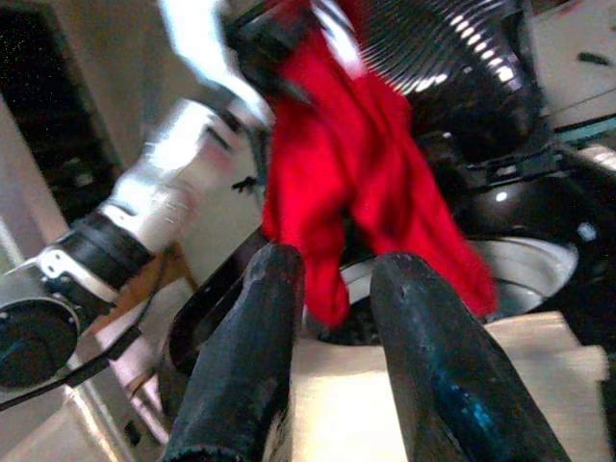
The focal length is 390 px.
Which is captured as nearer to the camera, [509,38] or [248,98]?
[248,98]

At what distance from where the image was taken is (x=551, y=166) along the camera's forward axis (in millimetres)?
557

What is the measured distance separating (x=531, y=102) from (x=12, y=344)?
639 mm

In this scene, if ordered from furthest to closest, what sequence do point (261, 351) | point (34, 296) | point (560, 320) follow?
point (560, 320), point (34, 296), point (261, 351)

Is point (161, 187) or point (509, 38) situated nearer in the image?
point (161, 187)

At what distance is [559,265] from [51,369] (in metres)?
0.560

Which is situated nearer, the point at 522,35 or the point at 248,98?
the point at 248,98

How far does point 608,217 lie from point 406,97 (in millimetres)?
311

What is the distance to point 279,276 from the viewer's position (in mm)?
80

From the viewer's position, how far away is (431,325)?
67mm

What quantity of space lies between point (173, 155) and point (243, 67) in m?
0.080

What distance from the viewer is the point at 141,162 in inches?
11.39

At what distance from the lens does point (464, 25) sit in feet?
1.789

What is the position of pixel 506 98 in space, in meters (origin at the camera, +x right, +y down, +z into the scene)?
(0.283, -0.182, 0.544)

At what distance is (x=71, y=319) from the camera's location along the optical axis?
0.269m

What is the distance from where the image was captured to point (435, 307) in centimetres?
7.1

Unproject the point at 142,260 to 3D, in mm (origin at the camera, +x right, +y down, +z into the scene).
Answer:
(-122, 25, 288)

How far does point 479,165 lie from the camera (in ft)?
1.954

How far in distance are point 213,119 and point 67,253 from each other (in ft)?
0.452

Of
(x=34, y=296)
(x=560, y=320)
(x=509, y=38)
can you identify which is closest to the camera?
(x=34, y=296)

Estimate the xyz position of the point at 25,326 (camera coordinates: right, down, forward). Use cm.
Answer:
(-18.4, 6.5, 25.1)

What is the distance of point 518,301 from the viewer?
63.3 cm

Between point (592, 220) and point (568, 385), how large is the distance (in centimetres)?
24.9
